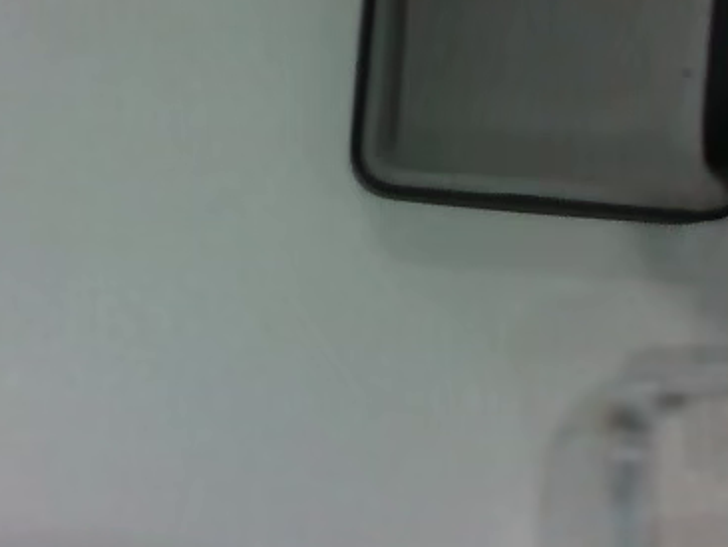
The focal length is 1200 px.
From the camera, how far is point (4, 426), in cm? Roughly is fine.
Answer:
roughly 22 cm
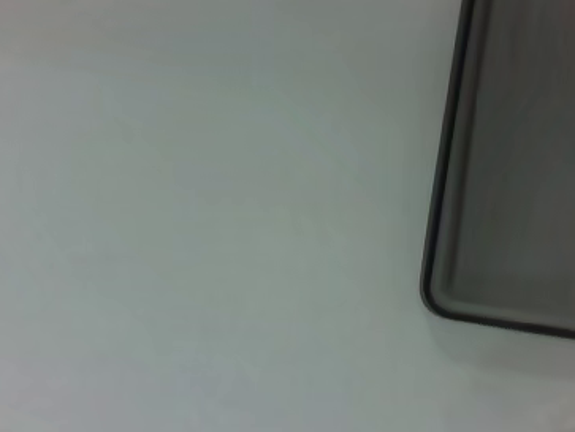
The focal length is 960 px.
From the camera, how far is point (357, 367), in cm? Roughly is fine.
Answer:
roughly 25 cm
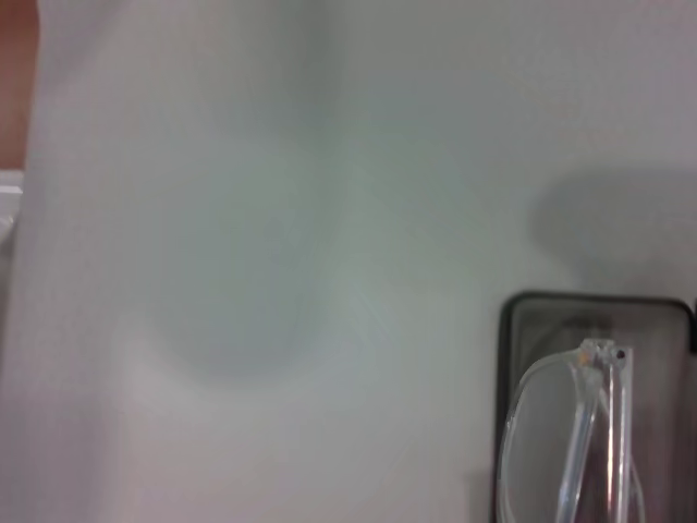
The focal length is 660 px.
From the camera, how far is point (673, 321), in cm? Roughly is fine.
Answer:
roughly 27 cm
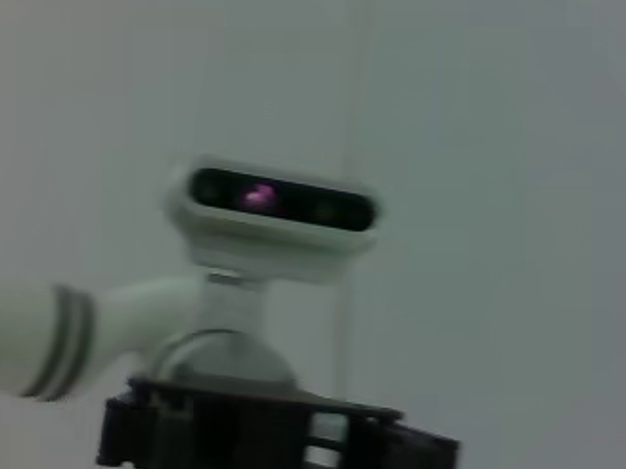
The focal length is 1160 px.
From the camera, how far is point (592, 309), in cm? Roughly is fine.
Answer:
roughly 83 cm
